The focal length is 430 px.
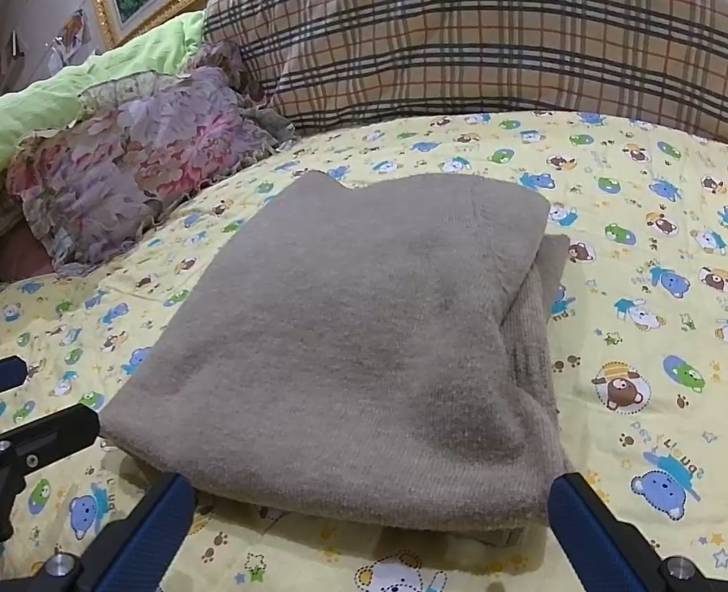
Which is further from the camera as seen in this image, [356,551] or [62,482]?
[62,482]

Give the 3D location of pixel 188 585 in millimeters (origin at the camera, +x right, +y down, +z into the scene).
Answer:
(-78, 123, 140)

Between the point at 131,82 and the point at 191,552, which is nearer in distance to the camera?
the point at 191,552

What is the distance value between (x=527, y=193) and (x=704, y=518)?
23.3 cm

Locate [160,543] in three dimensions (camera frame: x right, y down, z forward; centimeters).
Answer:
(-4.8, 5.5, 7.6)

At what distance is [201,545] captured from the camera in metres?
0.158

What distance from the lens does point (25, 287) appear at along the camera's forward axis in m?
0.438

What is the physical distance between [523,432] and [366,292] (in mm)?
98

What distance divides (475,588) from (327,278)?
0.158 m

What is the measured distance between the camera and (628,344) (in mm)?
210

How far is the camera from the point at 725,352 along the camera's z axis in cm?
18.8

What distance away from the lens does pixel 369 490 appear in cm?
13.7

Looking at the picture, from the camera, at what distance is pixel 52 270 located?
0.514 metres

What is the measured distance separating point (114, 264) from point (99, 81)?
363mm

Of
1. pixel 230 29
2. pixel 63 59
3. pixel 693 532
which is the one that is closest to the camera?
pixel 693 532

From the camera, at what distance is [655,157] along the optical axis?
35.6cm

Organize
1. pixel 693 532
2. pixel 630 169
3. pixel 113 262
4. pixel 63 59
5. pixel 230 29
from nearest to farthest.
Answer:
pixel 693 532 < pixel 630 169 < pixel 113 262 < pixel 230 29 < pixel 63 59

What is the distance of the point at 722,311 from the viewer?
216 millimetres

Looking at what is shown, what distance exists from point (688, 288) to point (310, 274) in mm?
264

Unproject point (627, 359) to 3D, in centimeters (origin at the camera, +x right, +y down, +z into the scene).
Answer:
(14.6, 3.1, 20.0)

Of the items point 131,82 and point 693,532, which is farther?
point 131,82

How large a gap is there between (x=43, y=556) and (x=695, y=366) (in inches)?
15.82

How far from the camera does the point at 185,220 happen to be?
0.538 meters
